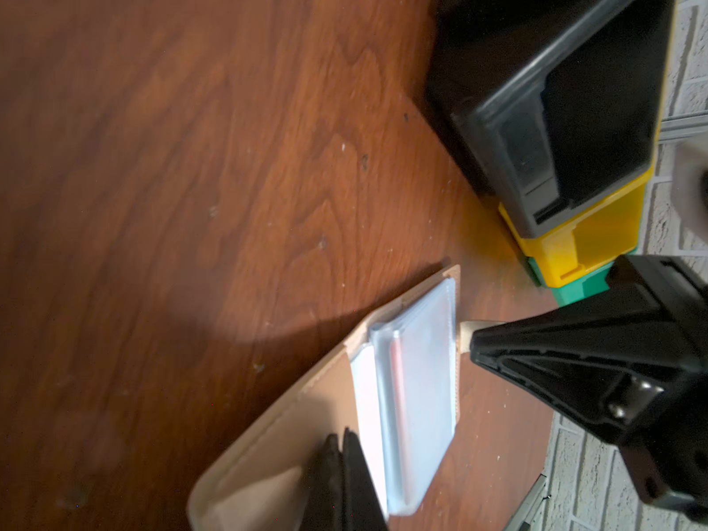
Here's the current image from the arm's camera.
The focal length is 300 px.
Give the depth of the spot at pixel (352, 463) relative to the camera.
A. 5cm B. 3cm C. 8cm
C
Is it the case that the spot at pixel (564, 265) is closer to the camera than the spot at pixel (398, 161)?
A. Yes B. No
B
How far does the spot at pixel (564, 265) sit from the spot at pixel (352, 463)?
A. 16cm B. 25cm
B
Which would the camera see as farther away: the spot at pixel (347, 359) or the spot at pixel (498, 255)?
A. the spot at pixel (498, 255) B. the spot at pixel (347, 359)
A
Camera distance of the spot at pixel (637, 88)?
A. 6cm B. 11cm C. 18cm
C
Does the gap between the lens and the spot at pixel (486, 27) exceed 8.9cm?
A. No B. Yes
B
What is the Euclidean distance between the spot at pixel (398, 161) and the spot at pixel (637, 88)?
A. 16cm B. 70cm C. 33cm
A
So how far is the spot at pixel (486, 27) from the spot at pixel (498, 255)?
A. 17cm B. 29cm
A
